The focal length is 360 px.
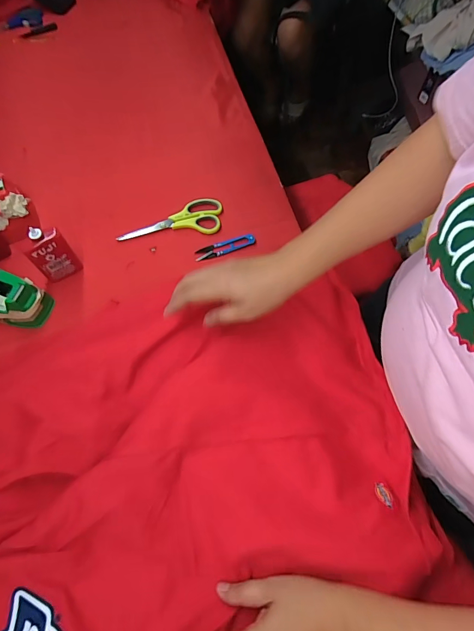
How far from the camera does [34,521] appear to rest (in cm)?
41.9

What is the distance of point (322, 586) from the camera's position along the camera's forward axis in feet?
1.27

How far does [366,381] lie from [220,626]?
31.9 cm

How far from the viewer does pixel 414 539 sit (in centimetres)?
40.7

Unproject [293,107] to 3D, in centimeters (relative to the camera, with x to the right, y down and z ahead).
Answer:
(23.7, -89.1, 146.3)

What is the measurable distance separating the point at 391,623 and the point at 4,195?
2.291 ft

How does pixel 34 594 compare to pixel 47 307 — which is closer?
pixel 34 594

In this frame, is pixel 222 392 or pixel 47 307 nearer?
pixel 222 392

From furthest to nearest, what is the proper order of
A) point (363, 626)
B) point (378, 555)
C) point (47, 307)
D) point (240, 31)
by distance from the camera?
point (240, 31) > point (47, 307) > point (378, 555) > point (363, 626)

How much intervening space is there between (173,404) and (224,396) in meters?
0.07

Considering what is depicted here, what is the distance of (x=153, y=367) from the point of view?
0.49 m

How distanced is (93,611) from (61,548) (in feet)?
0.23

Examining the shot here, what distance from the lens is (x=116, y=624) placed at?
398 mm

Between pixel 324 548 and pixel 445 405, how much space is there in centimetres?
20.5

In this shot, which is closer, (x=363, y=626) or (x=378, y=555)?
(x=363, y=626)

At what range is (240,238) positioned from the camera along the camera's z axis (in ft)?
1.98

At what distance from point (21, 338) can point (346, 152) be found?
162.4cm

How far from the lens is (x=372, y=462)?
46.1 cm

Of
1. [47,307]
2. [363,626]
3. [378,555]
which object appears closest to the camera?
[363,626]

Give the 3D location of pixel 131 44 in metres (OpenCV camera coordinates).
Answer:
(-0.254, -0.653, 0.793)

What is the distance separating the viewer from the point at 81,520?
1.380 feet

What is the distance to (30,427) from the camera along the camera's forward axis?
1.451 feet

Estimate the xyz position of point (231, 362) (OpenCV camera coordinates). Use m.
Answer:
(-0.009, 0.061, 0.489)
